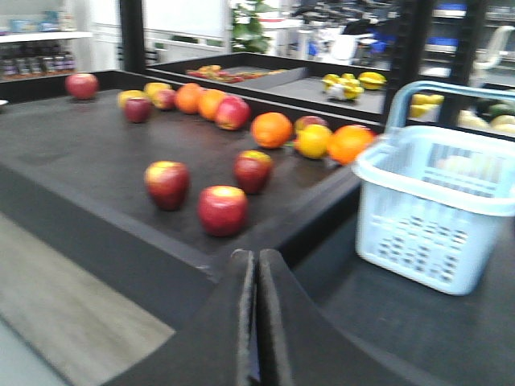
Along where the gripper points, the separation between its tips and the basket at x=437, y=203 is 13.3 in.
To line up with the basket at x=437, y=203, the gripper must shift right.
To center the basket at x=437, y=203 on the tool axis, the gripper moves 8.8 in right and 5.0 in down.
